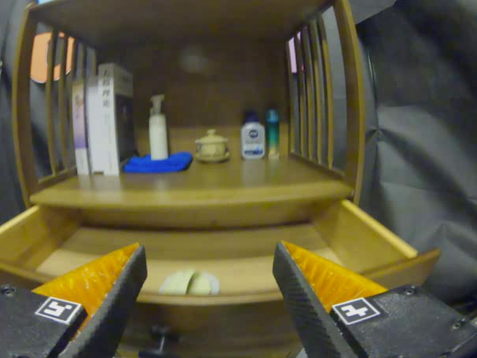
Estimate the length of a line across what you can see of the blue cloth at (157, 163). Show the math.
Physical size ~ 15.6 cm
Edges: (124, 167), (191, 160)
Apparent size = sqrt((191 - 124)**2 + (167 - 160)**2) = 67 px
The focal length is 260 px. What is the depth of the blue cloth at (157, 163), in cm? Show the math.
Depth = focal length * physical size / apparent size = 260 * 15.6 / 67 = 60.5 cm
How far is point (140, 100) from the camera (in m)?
0.668
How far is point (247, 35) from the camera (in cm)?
59.9
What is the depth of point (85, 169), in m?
0.531
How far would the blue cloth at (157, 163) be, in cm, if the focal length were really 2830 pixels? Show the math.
Depth = focal length * physical size / apparent size = 2830 * 15.6 / 67 = 658.9 cm
